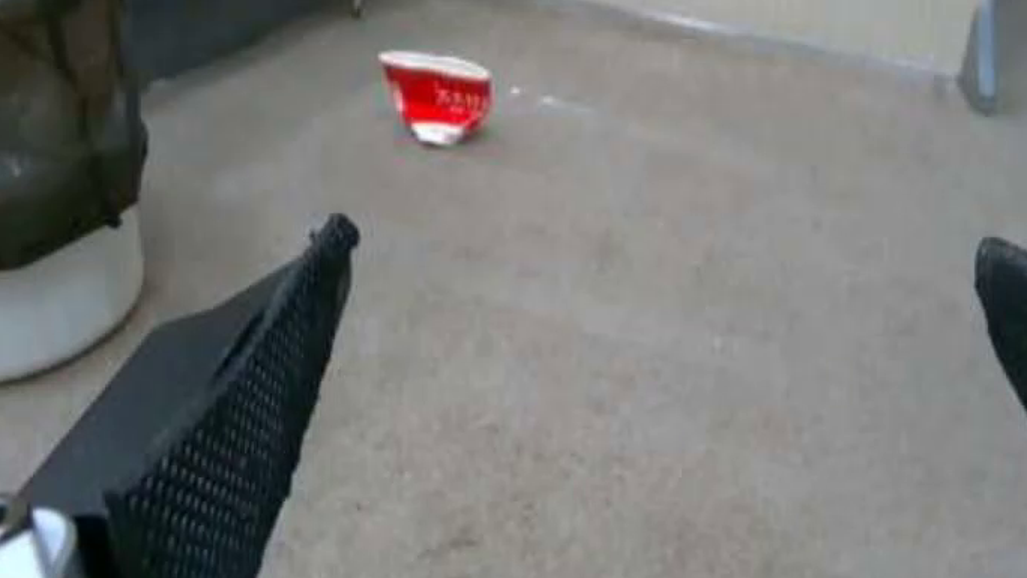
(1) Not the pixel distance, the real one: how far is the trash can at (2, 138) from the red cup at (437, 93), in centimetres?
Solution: I get 51.5 cm.
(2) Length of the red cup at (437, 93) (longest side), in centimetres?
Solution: 14.4 cm or so.
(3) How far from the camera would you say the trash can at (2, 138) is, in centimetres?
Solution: 54.8 cm.
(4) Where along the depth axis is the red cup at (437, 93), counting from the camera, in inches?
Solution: Its depth is about 39.4 in.
